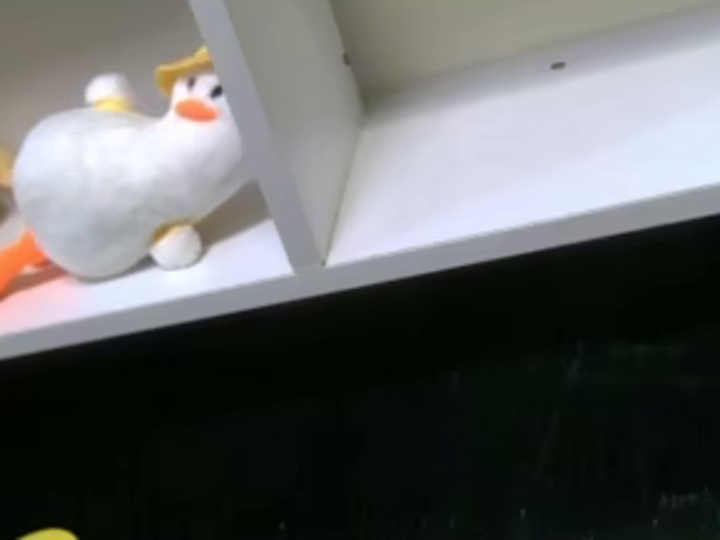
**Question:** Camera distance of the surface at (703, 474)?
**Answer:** Somewhere near 30 centimetres.

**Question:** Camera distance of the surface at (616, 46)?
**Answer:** Somewhere near 45 centimetres.

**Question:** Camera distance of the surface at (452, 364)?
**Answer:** Somewhere near 38 centimetres.

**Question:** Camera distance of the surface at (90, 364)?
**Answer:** Somewhere near 46 centimetres.

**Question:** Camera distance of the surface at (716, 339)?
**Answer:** Somewhere near 35 centimetres.

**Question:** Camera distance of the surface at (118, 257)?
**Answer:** Somewhere near 38 centimetres.

